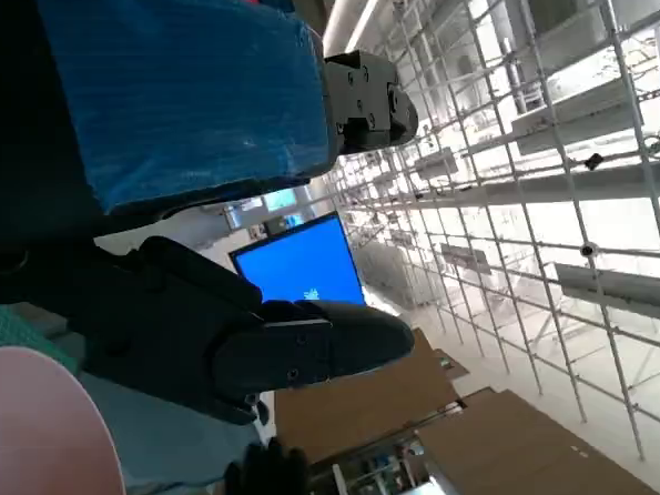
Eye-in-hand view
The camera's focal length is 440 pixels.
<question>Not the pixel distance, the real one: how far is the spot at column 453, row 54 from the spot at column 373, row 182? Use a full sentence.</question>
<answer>As the crow flies, the spot at column 453, row 54 to the spot at column 373, row 182 is 2.29 m.</answer>
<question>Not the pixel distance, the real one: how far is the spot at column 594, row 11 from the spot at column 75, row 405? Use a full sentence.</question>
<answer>As the crow flies, the spot at column 594, row 11 to the spot at column 75, row 405 is 3.14 m.</answer>
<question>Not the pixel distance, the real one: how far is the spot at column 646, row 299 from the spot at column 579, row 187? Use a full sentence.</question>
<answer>As the crow flies, the spot at column 646, row 299 to the spot at column 579, row 187 is 0.87 m.</answer>
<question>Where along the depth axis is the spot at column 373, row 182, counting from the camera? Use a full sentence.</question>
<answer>The camera is separated from the spot at column 373, row 182 by 6.00 m.</answer>
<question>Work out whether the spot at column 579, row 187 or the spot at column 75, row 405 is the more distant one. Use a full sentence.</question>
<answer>Depth comparison of the spot at column 579, row 187 and the spot at column 75, row 405: the farther is the spot at column 579, row 187.</answer>
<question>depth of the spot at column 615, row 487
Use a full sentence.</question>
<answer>The camera is separated from the spot at column 615, row 487 by 2.53 m.</answer>
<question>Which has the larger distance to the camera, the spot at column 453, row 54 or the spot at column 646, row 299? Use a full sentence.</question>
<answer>In this photo, of the spot at column 453, row 54 and the spot at column 646, row 299, the more distant one is the spot at column 453, row 54.</answer>
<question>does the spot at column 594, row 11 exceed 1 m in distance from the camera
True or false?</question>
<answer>True</answer>
